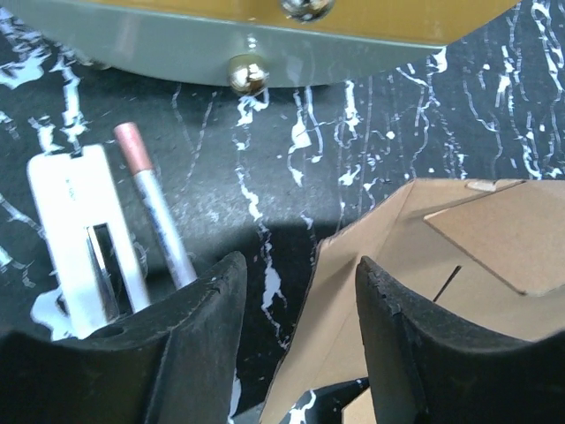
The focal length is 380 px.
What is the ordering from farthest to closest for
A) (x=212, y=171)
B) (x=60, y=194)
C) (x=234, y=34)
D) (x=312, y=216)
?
(x=312, y=216)
(x=212, y=171)
(x=60, y=194)
(x=234, y=34)

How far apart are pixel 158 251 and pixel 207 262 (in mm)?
31

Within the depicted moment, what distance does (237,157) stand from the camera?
263mm

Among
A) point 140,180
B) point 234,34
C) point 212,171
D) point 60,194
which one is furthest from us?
point 212,171

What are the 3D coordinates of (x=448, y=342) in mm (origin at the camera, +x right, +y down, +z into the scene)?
(29, 22, 64)

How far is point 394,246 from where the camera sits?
0.579ft

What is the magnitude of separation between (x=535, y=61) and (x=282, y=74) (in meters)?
0.31

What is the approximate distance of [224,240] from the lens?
25.6cm

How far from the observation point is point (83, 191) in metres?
0.21

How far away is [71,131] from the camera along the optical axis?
0.23 meters

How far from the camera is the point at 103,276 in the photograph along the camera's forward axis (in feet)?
0.69

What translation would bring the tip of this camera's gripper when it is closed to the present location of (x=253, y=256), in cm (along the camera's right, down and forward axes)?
(-2.6, 1.1, 11.3)

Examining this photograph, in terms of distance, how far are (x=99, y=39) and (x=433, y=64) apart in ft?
0.88

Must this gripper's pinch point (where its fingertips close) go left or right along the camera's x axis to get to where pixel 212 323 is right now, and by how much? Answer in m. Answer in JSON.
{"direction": "left", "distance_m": 0.024}

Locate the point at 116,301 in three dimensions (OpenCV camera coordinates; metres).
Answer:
(-0.091, 0.049, 0.213)

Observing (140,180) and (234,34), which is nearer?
(234,34)

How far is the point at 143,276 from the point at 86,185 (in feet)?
0.21

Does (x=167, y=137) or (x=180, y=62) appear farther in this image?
(x=167, y=137)

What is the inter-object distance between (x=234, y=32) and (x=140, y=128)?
0.10 metres

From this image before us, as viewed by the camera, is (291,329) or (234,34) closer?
(234,34)

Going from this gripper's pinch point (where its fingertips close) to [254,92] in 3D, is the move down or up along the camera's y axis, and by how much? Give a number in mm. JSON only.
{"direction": "up", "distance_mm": 84}

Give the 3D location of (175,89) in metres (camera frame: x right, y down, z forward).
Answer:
(-0.069, -0.079, 0.252)

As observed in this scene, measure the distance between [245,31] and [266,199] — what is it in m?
0.12

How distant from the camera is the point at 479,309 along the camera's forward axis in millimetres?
255

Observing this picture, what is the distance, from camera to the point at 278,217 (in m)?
0.27

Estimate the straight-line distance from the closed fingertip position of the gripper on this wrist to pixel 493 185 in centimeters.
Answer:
9.8

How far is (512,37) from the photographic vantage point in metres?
0.36
